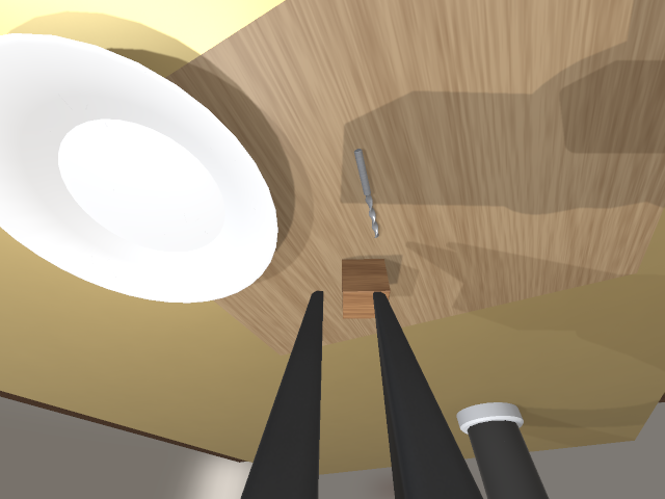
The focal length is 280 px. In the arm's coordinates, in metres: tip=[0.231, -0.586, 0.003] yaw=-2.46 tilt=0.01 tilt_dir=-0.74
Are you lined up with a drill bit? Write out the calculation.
Drill bit: at (366, 188)
Where the gripper would land: (344, 212)
Offset right in the picture ~ 0.011 m
Offset up in the picture ~ 0.020 m
Picture right, in the arm's axes = (cos(yaw), sin(yaw)) = (cos(-2.46), sin(-2.46)) = (-0.777, -0.630)
Picture up, in the arm's axes = (-sin(yaw), cos(yaw)) = (0.630, -0.777)
Move = offset right * picture right + offset up * picture up = 0.011 * (-0.777, -0.630) + 0.020 * (0.630, -0.777) = (0.004, -0.022) m
New position = tip + move = (0.231, -0.586) + (0.004, -0.022) = (0.235, -0.608) m
Distance to move = sqrt(0.004**2 + (-0.022)**2) = 0.022 m
Lined up (within 0.02 m)? 0.022 >= 0.02, so no
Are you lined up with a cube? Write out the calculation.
Cube: at (363, 286)
Where the gripper would land: (344, 212)
Offset right in the picture ~ 0.013 m
Offset up in the picture ~ -0.041 m
Picture right, in the arm's axes = (cos(yaw), sin(yaw)) = (cos(-2.46), sin(-2.46)) = (-0.777, -0.630)
Picture up, in the arm's axes = (-sin(yaw), cos(yaw)) = (0.630, -0.777)
Move = offset right * picture right + offset up * picture up = 0.013 * (-0.777, -0.630) + (-0.041) * (0.630, -0.777) = (-0.036, 0.024) m
New position = tip + move = (0.231, -0.586) + (-0.036, 0.024) = (0.195, -0.562) m
Distance to move = sqrt((-0.036)**2 + 0.024**2) = 0.043 m
Lined up (within 0.02 m)? 0.043 >= 0.02, so no
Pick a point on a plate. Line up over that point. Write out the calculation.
Plate: at (126, 176)
Where the gripper would land: (344, 212)
Offset right in the picture ~ -0.124 m
Offset up in the picture ~ 0.025 m
Picture right, in the arm's axes = (cos(yaw), sin(yaw)) = (cos(-2.46), sin(-2.46)) = (-0.777, -0.630)
Picture up, in the arm's axes = (-sin(yaw), cos(yaw)) = (0.630, -0.777)
Move = offset right * picture right + offset up * picture up = -0.124 * (-0.777, -0.630) + 0.025 * (0.630, -0.777) = (0.112, 0.059) m
New position = tip + move = (0.231, -0.586) + (0.112, 0.059) = (0.343, -0.527) m
Distance to move = sqrt(0.112**2 + 0.059**2) = 0.127 m
Already lined up (within 0.02 m)? 0.127 >= 0.02, so no
